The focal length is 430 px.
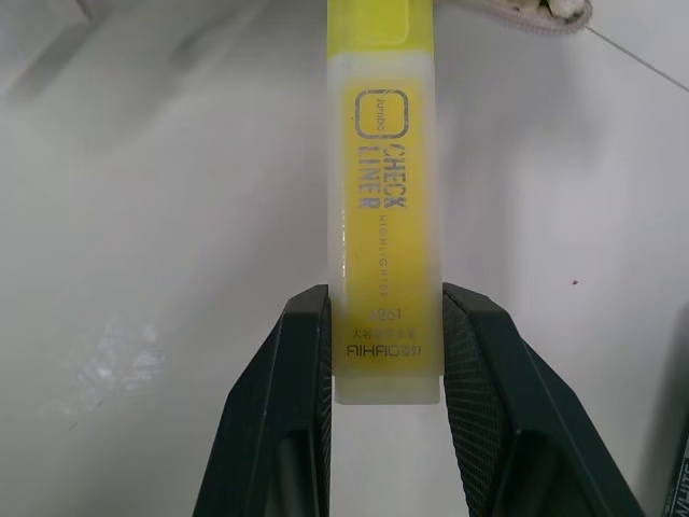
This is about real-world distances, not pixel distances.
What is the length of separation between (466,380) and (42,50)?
0.23m

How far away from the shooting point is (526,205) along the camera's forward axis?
0.18 meters

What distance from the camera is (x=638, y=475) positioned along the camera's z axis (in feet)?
0.51

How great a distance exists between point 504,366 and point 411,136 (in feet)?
0.17

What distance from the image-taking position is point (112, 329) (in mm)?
158

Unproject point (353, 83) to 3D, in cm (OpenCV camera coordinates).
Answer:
(0.3, -3.8, 9.2)

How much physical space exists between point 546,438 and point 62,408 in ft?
0.52

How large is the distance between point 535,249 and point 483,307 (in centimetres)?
11.5

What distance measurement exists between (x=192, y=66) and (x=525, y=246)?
16.9 cm

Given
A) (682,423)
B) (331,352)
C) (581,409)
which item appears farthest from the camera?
(682,423)

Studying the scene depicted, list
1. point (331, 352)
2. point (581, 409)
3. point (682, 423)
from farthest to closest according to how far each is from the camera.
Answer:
point (682, 423)
point (331, 352)
point (581, 409)

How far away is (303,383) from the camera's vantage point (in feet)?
0.21

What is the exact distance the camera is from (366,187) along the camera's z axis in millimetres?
90

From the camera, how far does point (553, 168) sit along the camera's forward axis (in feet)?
0.62

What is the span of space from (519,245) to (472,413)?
0.12m

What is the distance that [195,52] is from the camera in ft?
0.64

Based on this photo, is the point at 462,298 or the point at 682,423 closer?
the point at 462,298

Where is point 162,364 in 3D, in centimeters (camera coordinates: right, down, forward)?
(-6.4, 3.9, 15.3)

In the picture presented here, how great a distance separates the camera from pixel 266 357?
6.9 cm

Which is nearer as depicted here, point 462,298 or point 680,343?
point 462,298

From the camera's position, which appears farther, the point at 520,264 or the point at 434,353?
the point at 520,264

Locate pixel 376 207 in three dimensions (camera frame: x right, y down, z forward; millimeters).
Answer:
(8, -11, 89)

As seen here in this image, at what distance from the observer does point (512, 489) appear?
2.40 inches
